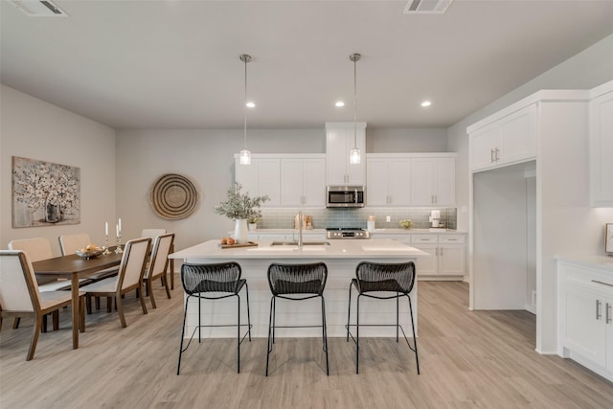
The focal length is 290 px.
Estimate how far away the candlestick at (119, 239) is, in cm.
380.7
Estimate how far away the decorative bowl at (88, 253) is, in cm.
342.4
